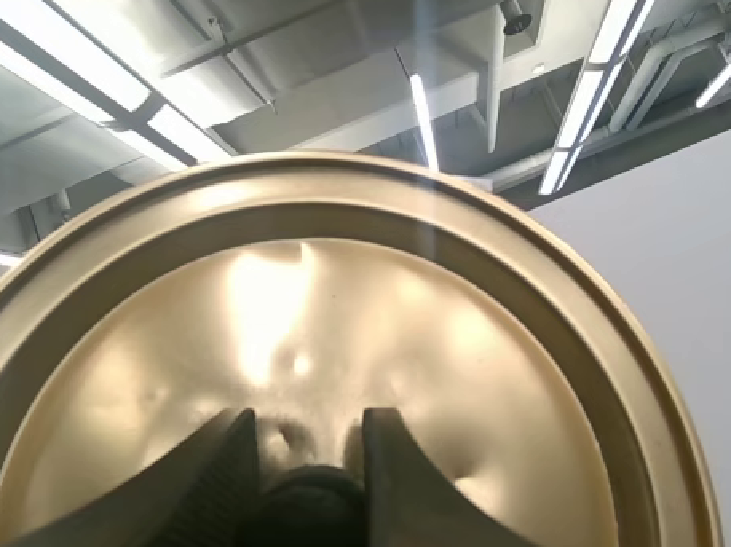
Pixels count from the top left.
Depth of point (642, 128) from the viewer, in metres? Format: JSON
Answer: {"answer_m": 4.154}
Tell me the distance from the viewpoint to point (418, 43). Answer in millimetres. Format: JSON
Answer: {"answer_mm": 2781}
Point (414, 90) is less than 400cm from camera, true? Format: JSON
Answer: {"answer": true}
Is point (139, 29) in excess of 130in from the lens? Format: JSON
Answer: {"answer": false}
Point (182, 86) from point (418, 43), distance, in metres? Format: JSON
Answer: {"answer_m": 1.051}
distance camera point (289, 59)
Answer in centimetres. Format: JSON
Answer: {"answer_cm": 249.0}
